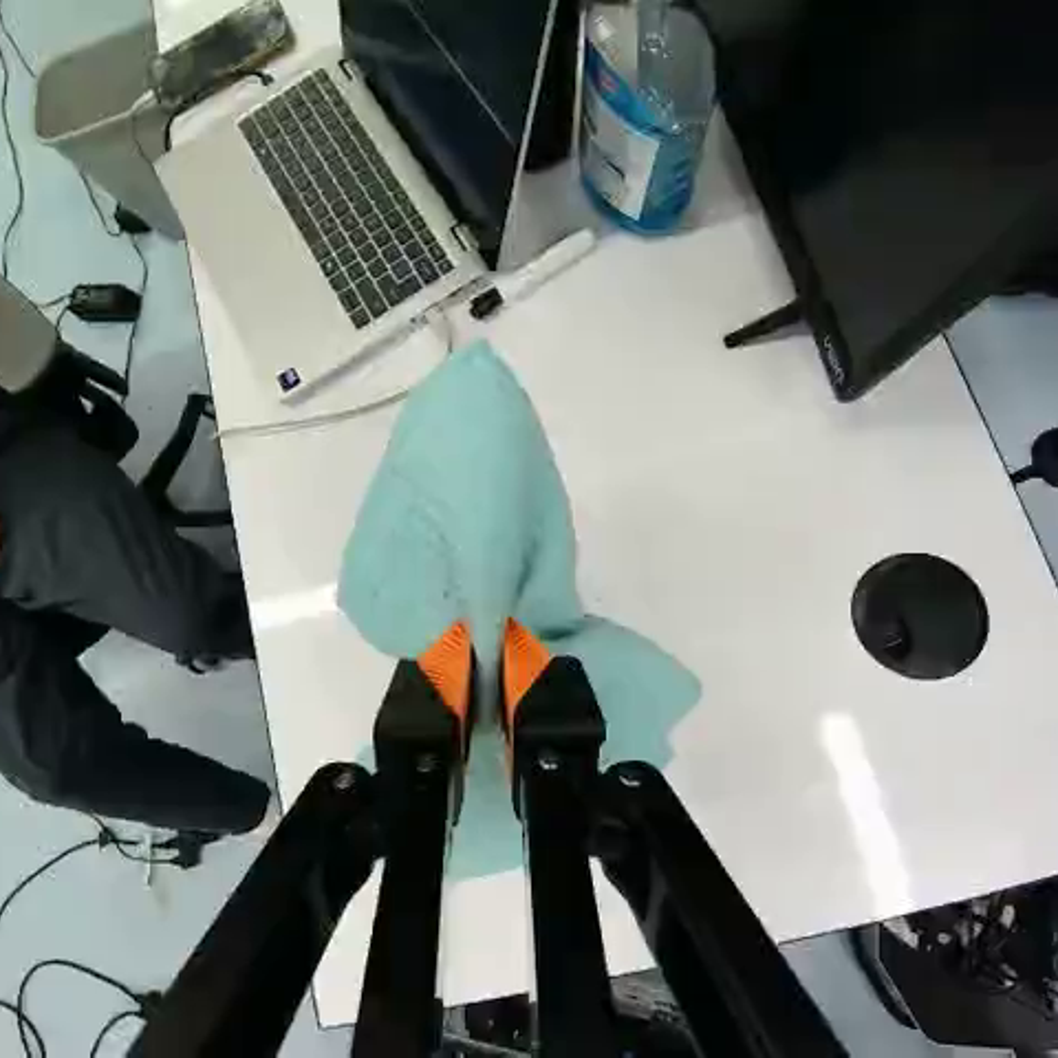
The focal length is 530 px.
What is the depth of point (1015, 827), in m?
0.338
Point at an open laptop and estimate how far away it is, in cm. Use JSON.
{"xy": [320, 223], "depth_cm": 47.8}
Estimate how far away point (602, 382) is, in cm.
42.9
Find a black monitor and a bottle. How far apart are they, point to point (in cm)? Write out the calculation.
Black monitor: pixel (922, 155), depth ≈ 24.5 cm
Bottle: pixel (644, 133), depth ≈ 35.5 cm
Gap in the image plane ≈ 13.8 cm
Depth gap = 35.5 − 24.5 = 11.0 cm
Straight-line distance = √(gap in the image plane² + depth gap²) = √(13.8² + 11.0²) = 17.6 cm
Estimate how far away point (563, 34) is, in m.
0.359
